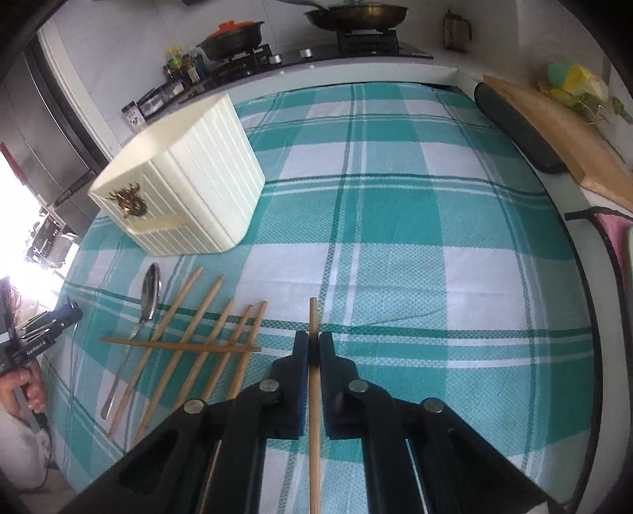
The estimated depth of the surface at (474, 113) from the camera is 292mm.
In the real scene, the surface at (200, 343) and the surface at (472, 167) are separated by 345mm, point to point.
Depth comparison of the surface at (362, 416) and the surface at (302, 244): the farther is the surface at (302, 244).
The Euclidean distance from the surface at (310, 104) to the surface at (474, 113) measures 310mm.
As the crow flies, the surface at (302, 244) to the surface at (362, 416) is 171mm.
